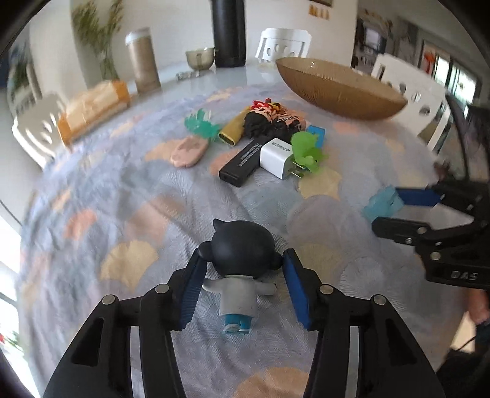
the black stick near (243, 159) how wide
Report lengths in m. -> 0.024 m.
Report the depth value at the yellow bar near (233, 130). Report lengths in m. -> 0.210 m.
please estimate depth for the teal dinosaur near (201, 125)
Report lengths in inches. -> 8.1 in.
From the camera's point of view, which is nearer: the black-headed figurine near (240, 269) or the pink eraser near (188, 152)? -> The black-headed figurine.
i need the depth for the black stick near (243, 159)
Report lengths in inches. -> 7.0 in.
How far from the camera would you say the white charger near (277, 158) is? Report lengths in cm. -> 16.5 cm.
